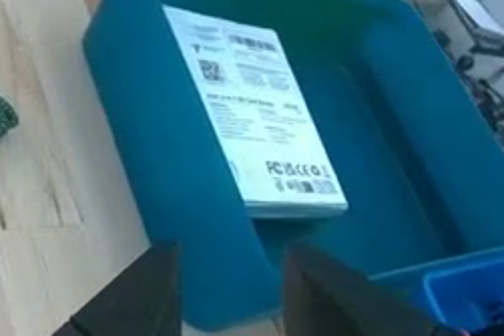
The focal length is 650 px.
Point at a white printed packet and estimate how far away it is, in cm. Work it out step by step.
Location: (254, 107)
Edge pixels: (218, 19), (302, 218)
Apparent span = √((302 − 218)² + (218 − 19)²) = 216 px
Physical span ≈ 11.8 cm
Depth = focal length × physical span ÷ apparent span = 650 × 11.8 ÷ 216 = 35.5 cm
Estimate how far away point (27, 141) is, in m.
0.289
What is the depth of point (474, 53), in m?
3.046
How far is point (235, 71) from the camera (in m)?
0.344
